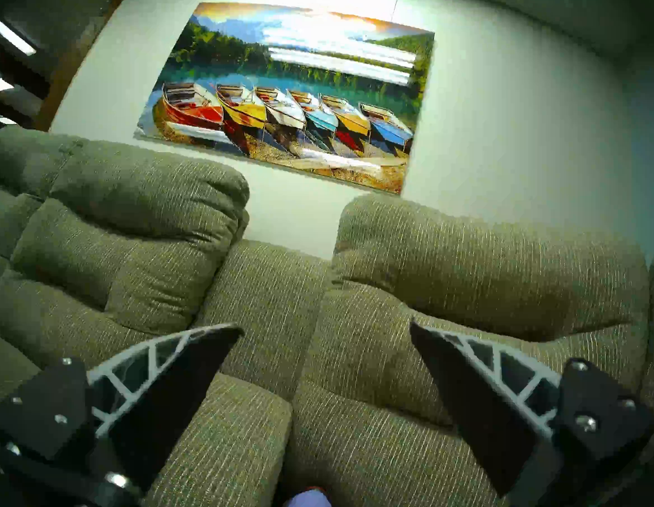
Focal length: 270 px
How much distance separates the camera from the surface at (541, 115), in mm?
1022 mm
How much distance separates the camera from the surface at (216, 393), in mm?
424 mm
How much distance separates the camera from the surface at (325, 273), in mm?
750 mm
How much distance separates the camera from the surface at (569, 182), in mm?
982 mm
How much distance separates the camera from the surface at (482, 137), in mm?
1030 mm
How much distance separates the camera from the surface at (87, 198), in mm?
638 mm
